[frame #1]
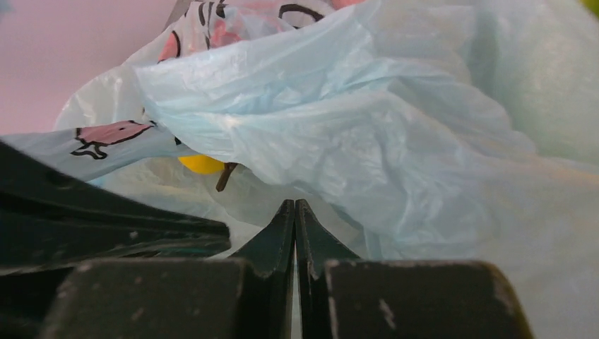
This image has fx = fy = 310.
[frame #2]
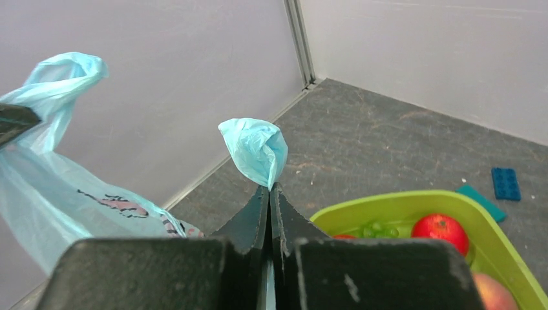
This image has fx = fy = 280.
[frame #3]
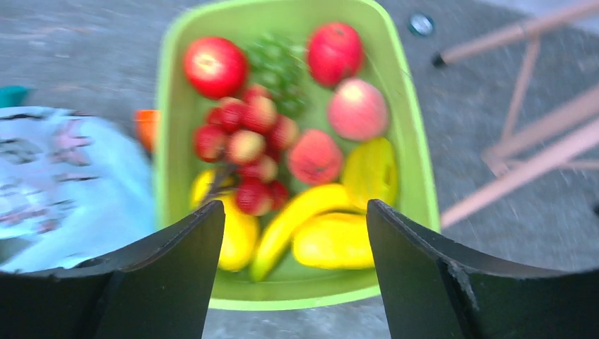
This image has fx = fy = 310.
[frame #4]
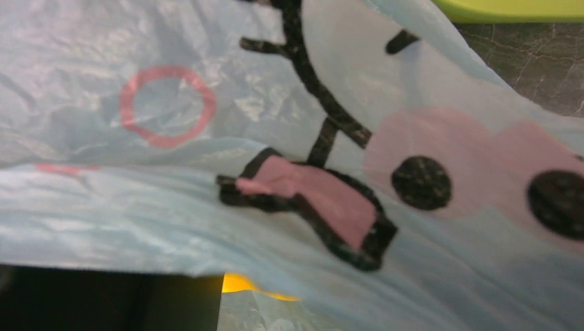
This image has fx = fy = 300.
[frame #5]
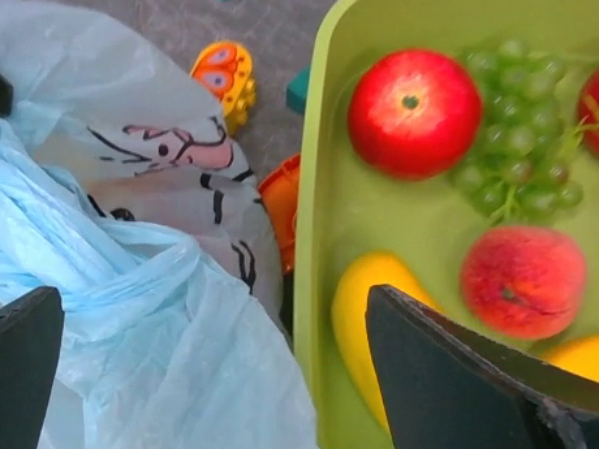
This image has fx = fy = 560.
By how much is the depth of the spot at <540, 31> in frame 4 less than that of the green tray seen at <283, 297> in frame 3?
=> 129 millimeters
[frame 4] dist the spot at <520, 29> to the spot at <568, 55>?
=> 29 millimeters
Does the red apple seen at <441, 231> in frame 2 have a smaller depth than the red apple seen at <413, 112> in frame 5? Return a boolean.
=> false
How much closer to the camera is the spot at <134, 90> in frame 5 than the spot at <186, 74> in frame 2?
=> 407 millimeters
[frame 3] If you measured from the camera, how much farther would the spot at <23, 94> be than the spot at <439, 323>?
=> 358 millimeters
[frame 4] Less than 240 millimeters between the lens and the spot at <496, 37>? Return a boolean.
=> true
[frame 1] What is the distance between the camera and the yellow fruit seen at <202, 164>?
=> 285 millimeters
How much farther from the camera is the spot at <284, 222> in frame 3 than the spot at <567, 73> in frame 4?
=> 175 millimeters
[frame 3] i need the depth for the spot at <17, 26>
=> 470 millimeters
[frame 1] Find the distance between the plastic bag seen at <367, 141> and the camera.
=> 120 millimeters
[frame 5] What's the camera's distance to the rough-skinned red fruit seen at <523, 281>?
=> 308 millimeters
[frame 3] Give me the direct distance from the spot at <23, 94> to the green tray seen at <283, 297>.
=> 464 millimeters
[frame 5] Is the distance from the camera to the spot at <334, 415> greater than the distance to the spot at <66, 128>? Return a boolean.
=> true
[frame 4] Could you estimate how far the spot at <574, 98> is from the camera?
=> 162 millimeters
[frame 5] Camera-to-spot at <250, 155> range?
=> 391 millimeters
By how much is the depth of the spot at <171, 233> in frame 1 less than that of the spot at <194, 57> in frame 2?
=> 506 millimeters
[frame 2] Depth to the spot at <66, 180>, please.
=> 203 millimeters
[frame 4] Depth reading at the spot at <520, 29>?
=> 162 millimeters
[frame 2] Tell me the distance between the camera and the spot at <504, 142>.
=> 542 millimeters
